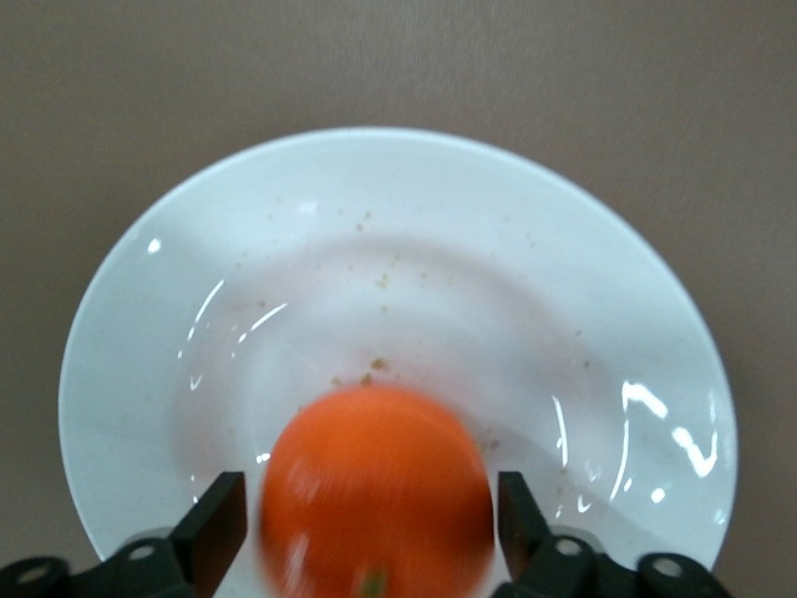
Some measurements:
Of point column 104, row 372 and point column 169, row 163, point column 169, row 163 is lower.
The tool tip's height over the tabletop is 3 centimetres.
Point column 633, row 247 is 3 centimetres above the tabletop.
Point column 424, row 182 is 3 centimetres above the tabletop.
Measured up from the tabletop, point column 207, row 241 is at 2 centimetres.
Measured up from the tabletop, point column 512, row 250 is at 2 centimetres.
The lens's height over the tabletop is 17 centimetres.
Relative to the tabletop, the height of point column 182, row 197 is 3 centimetres.
